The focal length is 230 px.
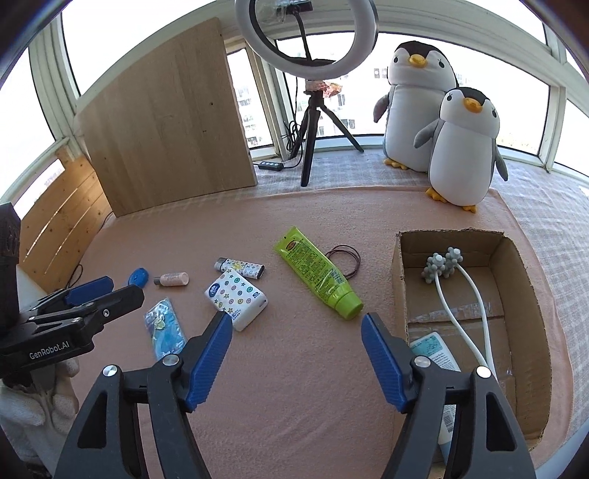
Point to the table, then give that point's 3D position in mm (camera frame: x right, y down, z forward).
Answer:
(294, 213), at (-2, -73, 393)

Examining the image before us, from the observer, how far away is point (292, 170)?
1.640 feet

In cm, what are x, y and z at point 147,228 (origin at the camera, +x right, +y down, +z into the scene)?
(-37.9, -7.0, 49.1)

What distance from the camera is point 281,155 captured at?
1.780 ft

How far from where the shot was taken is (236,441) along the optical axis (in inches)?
7.09

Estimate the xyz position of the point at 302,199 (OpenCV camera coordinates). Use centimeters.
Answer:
(1.3, -10.6, 41.6)

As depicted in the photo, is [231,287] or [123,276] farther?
[123,276]

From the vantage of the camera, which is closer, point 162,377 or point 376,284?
point 162,377

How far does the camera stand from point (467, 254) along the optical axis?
238mm

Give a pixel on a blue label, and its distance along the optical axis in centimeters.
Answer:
(432, 349), 17.9 centimeters

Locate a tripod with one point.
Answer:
(309, 95)

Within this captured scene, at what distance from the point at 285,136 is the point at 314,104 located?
10.7 centimetres

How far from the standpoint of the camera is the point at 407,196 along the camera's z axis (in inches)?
14.52

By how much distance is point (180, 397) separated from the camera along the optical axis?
56 mm

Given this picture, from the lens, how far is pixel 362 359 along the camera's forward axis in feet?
0.72

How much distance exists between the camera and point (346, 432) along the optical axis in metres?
0.17

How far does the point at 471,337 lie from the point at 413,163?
1.167 feet

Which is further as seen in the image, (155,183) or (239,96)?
(155,183)

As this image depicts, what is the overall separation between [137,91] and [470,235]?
0.71m

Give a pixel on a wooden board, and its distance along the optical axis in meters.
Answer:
[165,122], 0.396 meters

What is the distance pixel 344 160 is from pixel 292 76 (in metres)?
0.24

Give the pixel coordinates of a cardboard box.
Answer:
(523,280)
